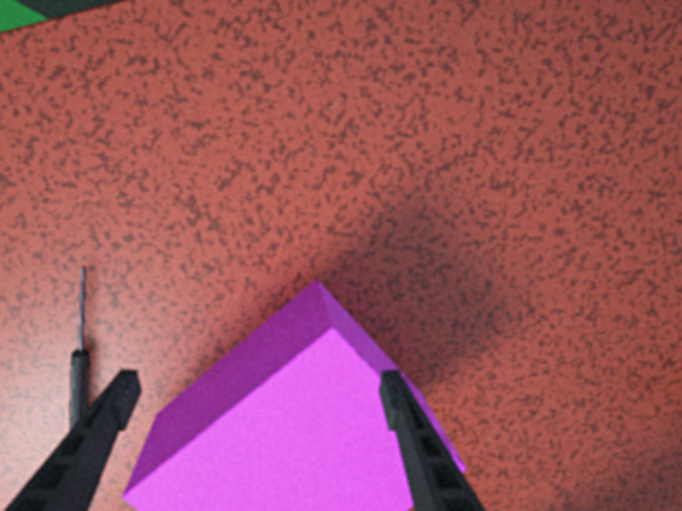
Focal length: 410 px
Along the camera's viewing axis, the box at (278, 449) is 24 cm out.
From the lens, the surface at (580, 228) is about 33 cm away.
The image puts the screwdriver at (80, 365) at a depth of 27 cm.
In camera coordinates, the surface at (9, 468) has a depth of 30 cm.
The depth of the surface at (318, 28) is 26 cm.
